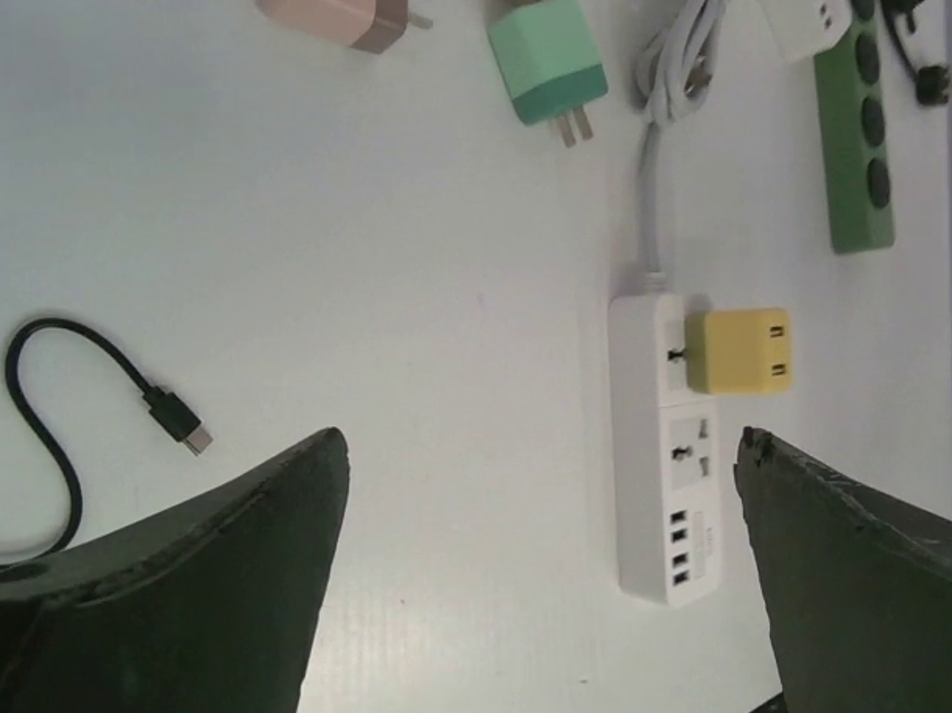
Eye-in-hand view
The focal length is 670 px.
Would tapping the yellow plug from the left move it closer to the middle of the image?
no
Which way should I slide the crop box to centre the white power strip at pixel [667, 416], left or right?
right
